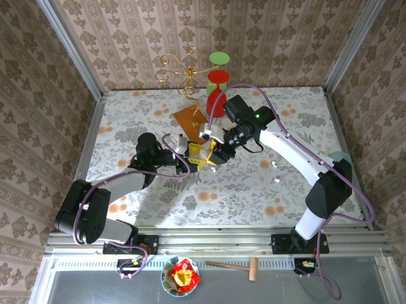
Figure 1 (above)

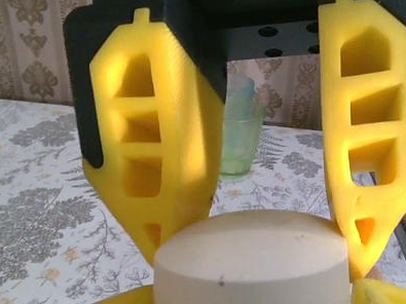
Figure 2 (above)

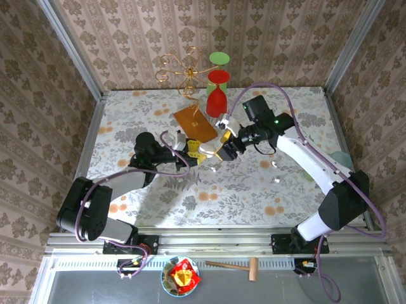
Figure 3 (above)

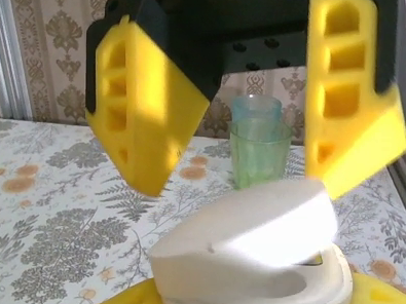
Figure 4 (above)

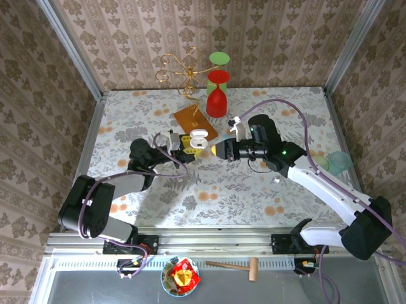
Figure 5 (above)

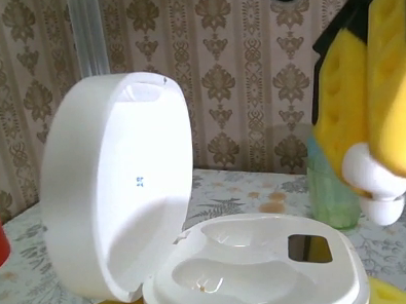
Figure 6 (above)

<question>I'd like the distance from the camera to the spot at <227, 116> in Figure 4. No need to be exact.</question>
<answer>~76 centimeters.</answer>
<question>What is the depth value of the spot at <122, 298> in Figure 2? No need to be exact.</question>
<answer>~8 centimeters.</answer>
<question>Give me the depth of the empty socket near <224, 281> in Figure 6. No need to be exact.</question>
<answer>~7 centimeters.</answer>
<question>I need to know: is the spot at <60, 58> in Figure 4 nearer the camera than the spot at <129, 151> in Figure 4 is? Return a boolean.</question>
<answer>False</answer>
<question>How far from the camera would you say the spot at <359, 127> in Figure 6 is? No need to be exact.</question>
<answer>~12 centimeters.</answer>
